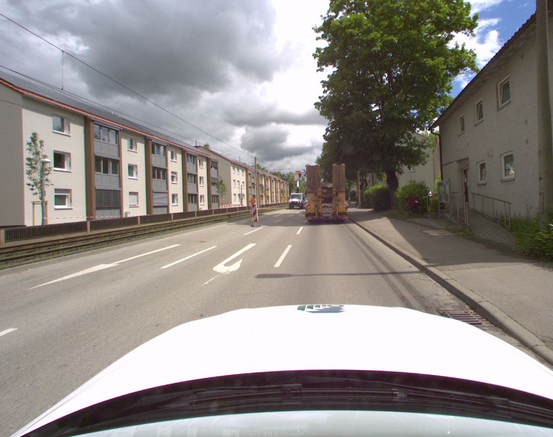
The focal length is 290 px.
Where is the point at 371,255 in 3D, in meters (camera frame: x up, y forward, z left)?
(-0.96, 7.26, -2.50)

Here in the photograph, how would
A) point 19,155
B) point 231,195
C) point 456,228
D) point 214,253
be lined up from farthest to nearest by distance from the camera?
1. point 231,195
2. point 19,155
3. point 456,228
4. point 214,253

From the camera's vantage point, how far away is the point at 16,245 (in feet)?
46.1

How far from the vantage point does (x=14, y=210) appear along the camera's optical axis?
2030 centimetres

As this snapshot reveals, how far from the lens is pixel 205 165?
44.3 meters

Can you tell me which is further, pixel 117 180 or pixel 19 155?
pixel 117 180

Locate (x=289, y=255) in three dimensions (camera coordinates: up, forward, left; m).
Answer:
(-0.97, 7.74, -0.41)

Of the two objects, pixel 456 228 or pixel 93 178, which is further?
pixel 93 178

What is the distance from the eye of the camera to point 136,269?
23.5ft

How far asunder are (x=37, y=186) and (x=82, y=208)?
357 centimetres

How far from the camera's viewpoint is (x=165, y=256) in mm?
8604

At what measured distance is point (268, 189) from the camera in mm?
80609

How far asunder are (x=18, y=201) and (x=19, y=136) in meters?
4.00

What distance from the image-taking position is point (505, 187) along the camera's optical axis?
9624 millimetres

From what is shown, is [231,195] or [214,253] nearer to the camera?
[214,253]

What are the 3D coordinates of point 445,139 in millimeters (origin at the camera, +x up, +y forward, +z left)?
(4911, 16555, -10837)

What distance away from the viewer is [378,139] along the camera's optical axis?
17.9 meters

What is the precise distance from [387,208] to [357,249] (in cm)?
1562

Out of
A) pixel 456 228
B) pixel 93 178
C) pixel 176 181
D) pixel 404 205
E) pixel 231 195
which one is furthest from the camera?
pixel 231 195

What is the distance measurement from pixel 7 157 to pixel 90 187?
4920mm

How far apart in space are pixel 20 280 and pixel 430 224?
42.8 feet

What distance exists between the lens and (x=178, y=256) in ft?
27.9

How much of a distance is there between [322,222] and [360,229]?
491cm
